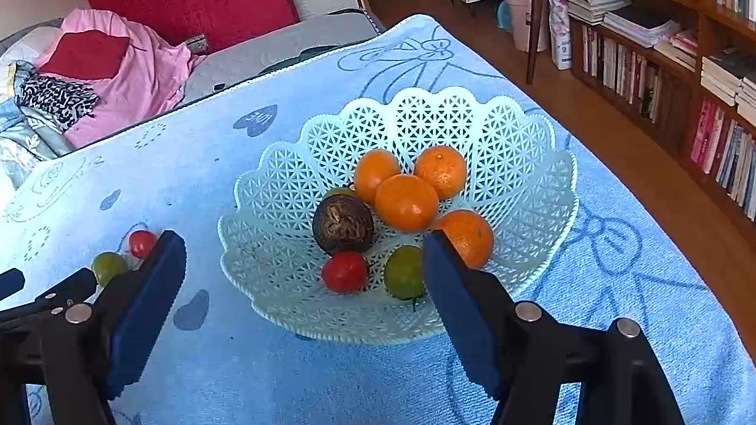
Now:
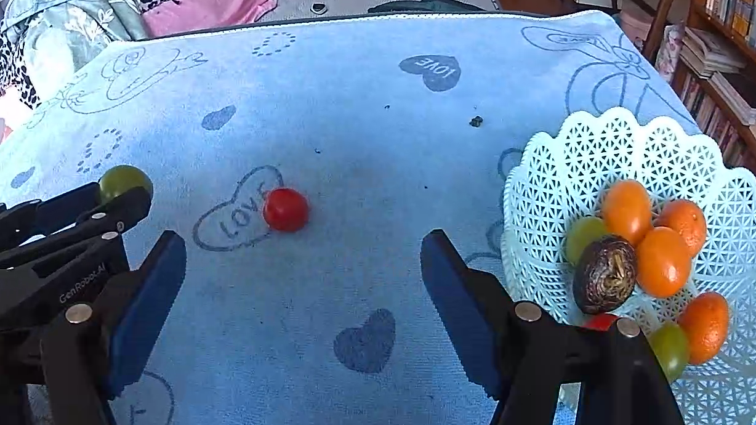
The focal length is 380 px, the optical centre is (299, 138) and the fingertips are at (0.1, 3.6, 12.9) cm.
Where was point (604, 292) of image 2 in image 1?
[332, 236]
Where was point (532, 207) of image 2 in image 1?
[280, 194]
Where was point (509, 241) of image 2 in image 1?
[253, 223]
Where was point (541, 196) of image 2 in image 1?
[291, 185]
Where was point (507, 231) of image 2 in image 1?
[249, 216]
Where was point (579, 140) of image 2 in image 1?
[324, 136]
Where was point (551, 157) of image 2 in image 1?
[295, 156]
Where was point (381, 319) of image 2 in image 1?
[200, 295]
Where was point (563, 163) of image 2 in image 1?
[312, 157]
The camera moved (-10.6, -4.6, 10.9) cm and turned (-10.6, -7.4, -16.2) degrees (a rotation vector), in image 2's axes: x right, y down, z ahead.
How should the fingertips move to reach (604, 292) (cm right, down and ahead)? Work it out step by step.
Same point in image 1: (332, 236)
Lens distortion: too large to triangulate
Depth by eye ≈ 12.5 cm
Right of the camera ≈ 14.5 cm
Down from the camera ≈ 7.3 cm
Offset = (right, down, depth) - fingertips = (14.5, 7.3, 12.5) - (0.1, 3.6, 12.9) = (14.4, 3.7, -0.4) cm
Between the fingers? no
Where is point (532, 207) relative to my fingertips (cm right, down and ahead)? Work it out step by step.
Same point in image 1: (280, 194)
Lens distortion: too large to triangulate
Depth by eye ≈ 17.1 cm
Right of the camera ≈ 12.3 cm
Down from the camera ≈ 3.6 cm
Offset = (right, down, depth) - fingertips = (12.3, 3.6, 17.1) - (0.1, 3.6, 12.9) = (12.2, 0.0, 4.2) cm
Between the fingers? no
